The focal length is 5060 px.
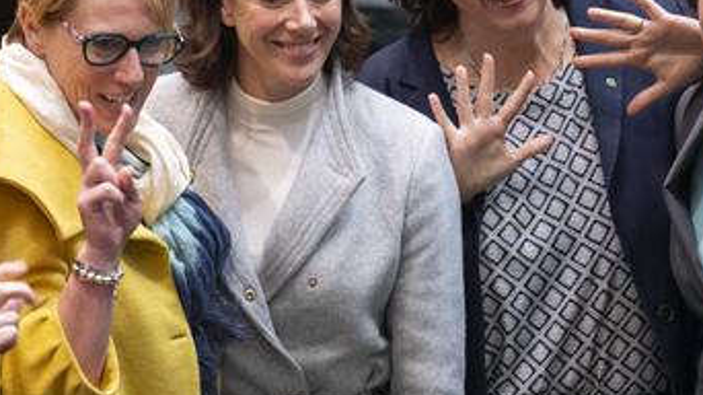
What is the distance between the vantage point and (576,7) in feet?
27.5

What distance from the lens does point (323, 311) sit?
754cm

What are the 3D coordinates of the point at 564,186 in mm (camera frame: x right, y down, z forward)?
(342, -18, 8120)

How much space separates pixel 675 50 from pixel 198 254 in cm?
125

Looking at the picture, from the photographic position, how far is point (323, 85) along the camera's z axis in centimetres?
774

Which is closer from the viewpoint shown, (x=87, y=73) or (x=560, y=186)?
(x=87, y=73)

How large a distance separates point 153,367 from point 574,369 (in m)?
1.25

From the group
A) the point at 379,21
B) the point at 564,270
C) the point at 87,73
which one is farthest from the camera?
the point at 379,21

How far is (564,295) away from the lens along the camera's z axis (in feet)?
26.4

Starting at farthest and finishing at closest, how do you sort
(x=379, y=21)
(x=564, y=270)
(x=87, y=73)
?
(x=379, y=21) → (x=564, y=270) → (x=87, y=73)

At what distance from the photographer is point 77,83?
6844 mm

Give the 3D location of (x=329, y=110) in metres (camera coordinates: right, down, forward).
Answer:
(-0.03, -0.13, 7.72)

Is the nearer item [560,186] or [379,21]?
[560,186]

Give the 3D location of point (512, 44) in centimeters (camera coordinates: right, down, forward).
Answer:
(26, -25, 823)

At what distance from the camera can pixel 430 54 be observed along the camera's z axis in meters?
8.32

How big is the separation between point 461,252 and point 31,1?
115 cm

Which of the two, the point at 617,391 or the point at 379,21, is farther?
the point at 379,21

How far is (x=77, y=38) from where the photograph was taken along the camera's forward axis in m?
6.80

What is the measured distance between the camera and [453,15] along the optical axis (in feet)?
27.6

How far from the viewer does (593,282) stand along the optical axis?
317 inches

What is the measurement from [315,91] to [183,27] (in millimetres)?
308

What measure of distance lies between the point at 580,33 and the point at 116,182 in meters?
1.83

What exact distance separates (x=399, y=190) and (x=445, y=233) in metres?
0.10
